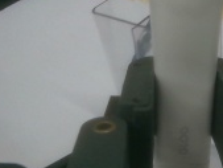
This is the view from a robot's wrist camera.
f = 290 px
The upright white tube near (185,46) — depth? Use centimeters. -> Around 8 cm
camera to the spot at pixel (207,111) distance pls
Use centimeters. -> Around 8 cm
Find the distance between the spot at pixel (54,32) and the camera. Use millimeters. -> Around 424 mm
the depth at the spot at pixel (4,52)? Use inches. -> Around 16 in
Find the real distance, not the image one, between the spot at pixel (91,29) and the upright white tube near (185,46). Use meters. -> Around 0.34 m
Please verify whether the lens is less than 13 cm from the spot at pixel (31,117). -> Nope
